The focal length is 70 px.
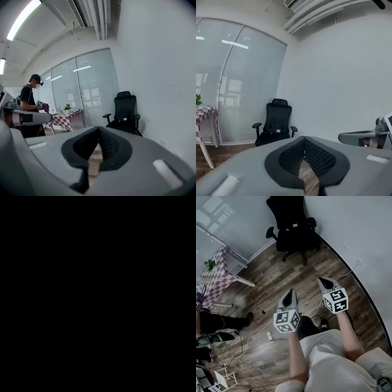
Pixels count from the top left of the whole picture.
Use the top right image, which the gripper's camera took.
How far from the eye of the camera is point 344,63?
30.41 inches

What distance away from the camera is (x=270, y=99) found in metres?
1.513

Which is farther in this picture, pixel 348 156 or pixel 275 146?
pixel 275 146

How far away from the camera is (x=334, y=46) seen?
91.2 cm

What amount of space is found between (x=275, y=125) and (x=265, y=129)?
0.203m

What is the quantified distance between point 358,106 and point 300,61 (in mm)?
1392

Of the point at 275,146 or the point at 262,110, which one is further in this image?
the point at 262,110

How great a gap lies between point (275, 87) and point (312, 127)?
3.722 feet

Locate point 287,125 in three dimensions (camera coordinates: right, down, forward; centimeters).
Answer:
(-14.4, 55.0, 134.4)

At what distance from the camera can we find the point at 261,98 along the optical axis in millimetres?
1405

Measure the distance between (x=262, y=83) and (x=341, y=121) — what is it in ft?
4.971

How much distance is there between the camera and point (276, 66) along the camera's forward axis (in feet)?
4.968

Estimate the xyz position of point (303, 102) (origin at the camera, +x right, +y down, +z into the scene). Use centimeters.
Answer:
(16.3, 8.8, 126.0)

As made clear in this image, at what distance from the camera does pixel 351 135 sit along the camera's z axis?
11.6 cm

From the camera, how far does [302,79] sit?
4.455ft

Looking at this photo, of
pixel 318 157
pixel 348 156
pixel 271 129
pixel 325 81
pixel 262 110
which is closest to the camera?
pixel 348 156

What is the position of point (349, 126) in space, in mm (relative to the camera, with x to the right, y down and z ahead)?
(659, 333, 635)

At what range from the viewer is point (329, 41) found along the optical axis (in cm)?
99.1

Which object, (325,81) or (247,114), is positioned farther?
(247,114)

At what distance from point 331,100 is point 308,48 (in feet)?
4.071

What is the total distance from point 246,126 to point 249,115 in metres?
0.221

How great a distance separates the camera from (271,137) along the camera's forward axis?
3.455ft

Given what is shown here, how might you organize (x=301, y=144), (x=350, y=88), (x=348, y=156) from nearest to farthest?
(x=348, y=156) → (x=301, y=144) → (x=350, y=88)
